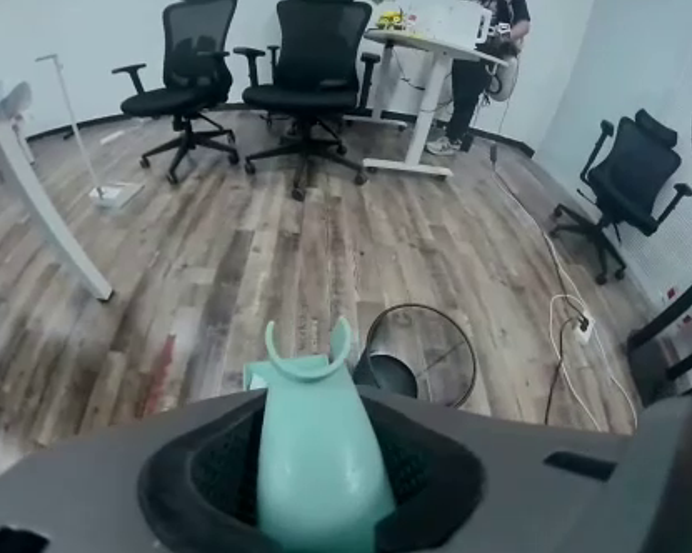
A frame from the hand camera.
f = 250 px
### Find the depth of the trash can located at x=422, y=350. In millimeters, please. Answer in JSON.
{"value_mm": 789}

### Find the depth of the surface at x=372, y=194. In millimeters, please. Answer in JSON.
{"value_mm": 1303}

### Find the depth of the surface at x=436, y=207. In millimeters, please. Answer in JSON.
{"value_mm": 1322}

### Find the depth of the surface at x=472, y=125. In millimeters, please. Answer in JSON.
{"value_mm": 2394}

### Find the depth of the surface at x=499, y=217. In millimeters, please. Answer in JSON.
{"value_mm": 1392}

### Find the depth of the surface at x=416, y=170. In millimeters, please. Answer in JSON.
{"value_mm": 1455}

